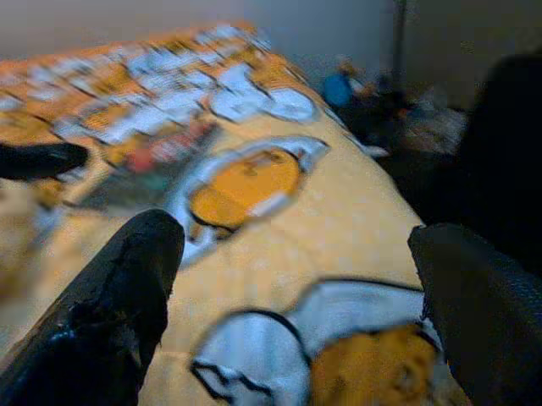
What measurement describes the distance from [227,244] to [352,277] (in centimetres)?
12.4

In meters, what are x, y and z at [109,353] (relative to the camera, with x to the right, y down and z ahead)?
(-0.029, 0.027, 0.061)

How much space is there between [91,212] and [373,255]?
1.060 feet

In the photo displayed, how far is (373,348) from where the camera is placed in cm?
31.6

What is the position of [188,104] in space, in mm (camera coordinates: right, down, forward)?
(-151, -175, 625)

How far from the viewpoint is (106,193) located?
1.406ft

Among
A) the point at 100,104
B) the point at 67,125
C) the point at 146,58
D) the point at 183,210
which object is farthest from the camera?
the point at 146,58

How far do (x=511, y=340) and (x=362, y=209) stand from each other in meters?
0.311

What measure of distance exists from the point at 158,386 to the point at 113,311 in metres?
0.271

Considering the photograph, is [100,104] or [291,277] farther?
[100,104]

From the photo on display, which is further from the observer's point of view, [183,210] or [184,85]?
[184,85]

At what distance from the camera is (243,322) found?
30.0 centimetres

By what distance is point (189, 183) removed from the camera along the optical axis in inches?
16.32

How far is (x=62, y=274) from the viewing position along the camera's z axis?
1.133 feet

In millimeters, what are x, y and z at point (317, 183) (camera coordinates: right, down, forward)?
(52, -20, 393)

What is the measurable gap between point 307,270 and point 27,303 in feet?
0.874

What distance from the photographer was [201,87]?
26.83 inches

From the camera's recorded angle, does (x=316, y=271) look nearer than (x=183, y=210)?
Yes

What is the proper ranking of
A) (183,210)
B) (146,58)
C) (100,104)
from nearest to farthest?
(183,210) → (100,104) → (146,58)

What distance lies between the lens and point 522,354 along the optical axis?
0.196 ft

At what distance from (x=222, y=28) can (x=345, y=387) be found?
1086 mm

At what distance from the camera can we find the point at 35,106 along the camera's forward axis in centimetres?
75.5

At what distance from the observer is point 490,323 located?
2.67 inches
